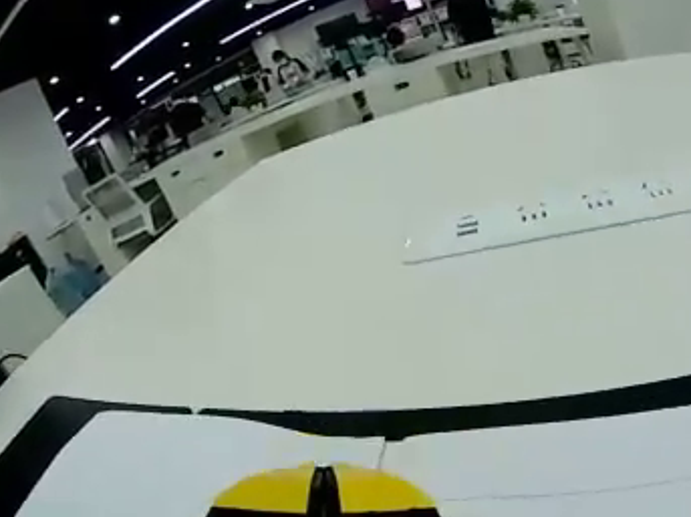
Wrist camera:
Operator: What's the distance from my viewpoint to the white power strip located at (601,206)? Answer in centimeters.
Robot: 22.1 centimeters
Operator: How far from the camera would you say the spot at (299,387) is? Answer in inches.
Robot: 7.2 inches
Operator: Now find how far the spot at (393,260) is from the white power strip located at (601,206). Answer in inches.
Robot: 5.3 inches
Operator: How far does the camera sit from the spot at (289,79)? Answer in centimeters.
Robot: 528.0 centimeters
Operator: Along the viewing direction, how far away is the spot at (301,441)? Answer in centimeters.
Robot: 14.5 centimeters
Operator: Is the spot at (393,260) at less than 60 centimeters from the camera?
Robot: Yes
